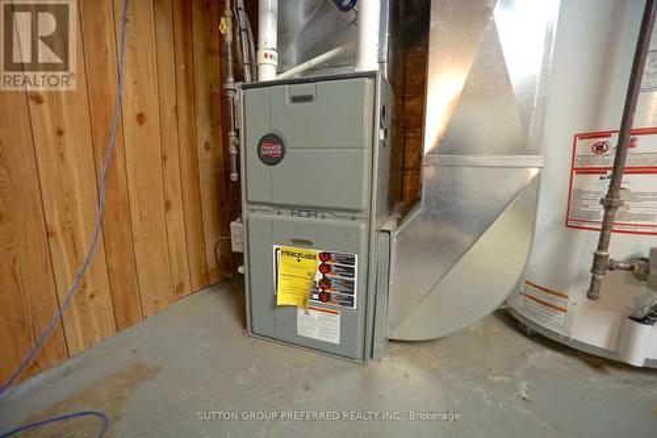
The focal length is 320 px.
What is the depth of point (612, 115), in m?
0.931
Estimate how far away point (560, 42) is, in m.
0.970
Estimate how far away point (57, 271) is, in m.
0.973
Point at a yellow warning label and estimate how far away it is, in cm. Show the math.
Pixel: (296, 275)
Edge pixels: (292, 304), (298, 249)
Apparent span = √((298 − 292)² + (304 − 249)²) = 55 px
Real span ≈ 18.0 cm
Depth = focal length × real span / apparent span = 320 × 18.0 / 55 = 104.7 cm
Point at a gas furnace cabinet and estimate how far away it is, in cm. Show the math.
Pixel: (317, 205)
Edge pixels: (314, 79), (319, 350)
Apparent span = √((319 − 314)² + (350 − 79)²) = 271 px
Real span ≈ 82.9 cm
Depth = focal length × real span / apparent span = 320 × 82.9 / 271 = 97.9 cm
